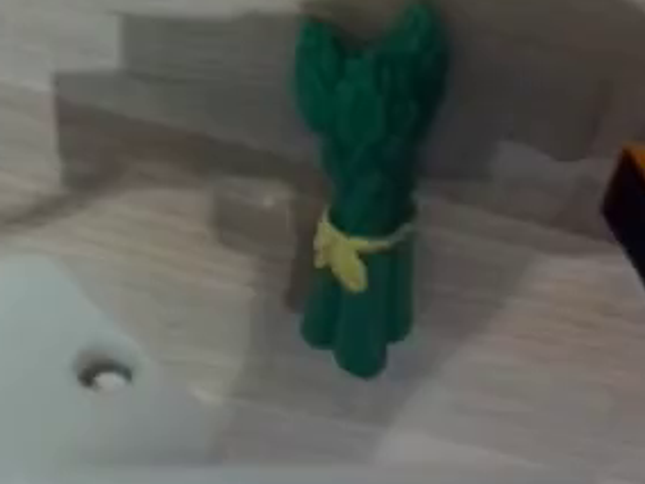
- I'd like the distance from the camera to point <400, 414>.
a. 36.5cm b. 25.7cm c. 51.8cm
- b
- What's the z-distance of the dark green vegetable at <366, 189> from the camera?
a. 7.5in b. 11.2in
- a
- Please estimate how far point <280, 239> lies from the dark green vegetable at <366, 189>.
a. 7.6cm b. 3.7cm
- b
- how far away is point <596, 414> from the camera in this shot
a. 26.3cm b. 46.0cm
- a
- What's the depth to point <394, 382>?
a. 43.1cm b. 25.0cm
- b
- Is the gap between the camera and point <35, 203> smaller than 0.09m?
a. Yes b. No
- b
